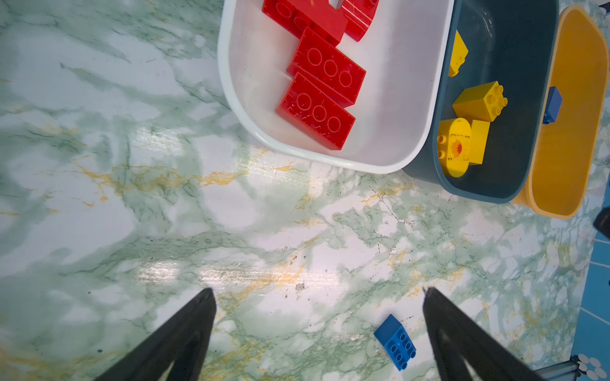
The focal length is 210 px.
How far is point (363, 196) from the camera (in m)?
0.240
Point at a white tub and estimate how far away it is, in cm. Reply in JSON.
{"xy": [399, 52], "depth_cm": 21.8}
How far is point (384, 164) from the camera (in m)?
0.167
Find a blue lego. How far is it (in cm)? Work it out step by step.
Position in the image: (390, 334)
Endpoints: (385, 350), (407, 334)
Apparent span = √((407 − 385)² + (350 − 334)²) = 27 px
Real span ≈ 3.1 cm
Depth = focal length × real span ÷ apparent span = 210 × 3.1 ÷ 27 = 24.1 cm
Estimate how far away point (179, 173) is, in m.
0.168
